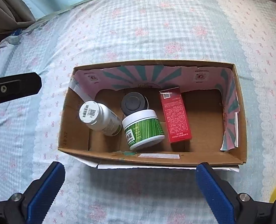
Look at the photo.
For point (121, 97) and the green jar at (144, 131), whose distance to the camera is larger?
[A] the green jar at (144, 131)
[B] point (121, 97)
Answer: [B] point (121, 97)
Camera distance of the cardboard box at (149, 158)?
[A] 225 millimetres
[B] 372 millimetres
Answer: [A] 225 millimetres
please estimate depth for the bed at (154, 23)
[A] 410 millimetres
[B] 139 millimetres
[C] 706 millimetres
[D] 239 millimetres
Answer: [A] 410 millimetres
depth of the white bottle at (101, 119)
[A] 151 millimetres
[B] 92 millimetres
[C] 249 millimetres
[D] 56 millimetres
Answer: [C] 249 millimetres
